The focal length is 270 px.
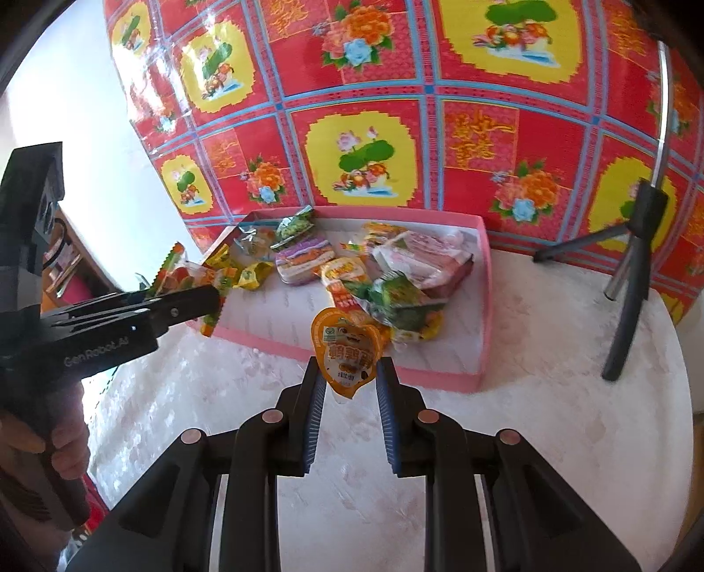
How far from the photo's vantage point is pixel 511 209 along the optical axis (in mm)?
221

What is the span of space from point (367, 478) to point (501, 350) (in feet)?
0.441

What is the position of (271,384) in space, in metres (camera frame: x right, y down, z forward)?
(-0.064, 0.070, 0.196)

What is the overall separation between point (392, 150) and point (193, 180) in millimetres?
303

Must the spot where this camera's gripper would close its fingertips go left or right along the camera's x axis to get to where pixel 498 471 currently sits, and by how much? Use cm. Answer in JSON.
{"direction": "right", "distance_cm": 4.0}

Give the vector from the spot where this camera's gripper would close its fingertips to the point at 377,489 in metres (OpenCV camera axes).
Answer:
(0.014, 0.083, 0.005)

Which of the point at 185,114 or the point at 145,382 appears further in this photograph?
the point at 185,114

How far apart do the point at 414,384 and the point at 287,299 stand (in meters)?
0.140

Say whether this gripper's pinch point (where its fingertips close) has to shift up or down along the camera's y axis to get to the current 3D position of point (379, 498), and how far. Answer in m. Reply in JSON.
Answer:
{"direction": "down", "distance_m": 0.088}

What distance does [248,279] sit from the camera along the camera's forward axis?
0.258 m

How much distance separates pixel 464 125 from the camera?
0.596ft

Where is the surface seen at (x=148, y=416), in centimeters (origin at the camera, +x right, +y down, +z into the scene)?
(-19.5, 11.6, 18.3)

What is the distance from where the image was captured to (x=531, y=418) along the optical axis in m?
0.143

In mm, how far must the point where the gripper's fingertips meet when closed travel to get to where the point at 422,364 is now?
77

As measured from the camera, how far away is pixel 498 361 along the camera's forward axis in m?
0.178

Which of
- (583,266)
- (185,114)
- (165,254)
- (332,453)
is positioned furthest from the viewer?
(165,254)

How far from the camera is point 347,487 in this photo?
0.138 meters

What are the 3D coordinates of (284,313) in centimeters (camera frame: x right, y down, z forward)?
(-6.2, 1.7, 24.1)

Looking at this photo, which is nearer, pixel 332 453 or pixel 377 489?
pixel 377 489

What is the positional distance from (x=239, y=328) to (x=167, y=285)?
0.313ft

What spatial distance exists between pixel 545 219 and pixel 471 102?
0.133m

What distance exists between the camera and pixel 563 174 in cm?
16.9

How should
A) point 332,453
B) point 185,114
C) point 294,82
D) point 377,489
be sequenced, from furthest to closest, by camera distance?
point 185,114 → point 294,82 → point 332,453 → point 377,489

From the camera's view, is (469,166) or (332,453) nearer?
(332,453)

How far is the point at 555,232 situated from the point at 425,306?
0.182 metres

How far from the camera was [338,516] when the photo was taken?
12.5 cm

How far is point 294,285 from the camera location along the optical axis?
257mm
